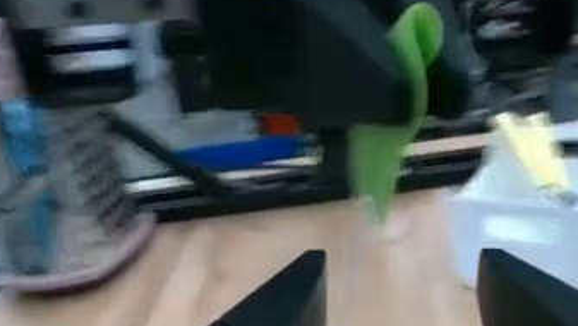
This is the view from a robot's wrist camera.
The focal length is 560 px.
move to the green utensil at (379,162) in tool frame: Left: 0.4 cm, then up: 1.5 cm, then forward: 2.0 cm
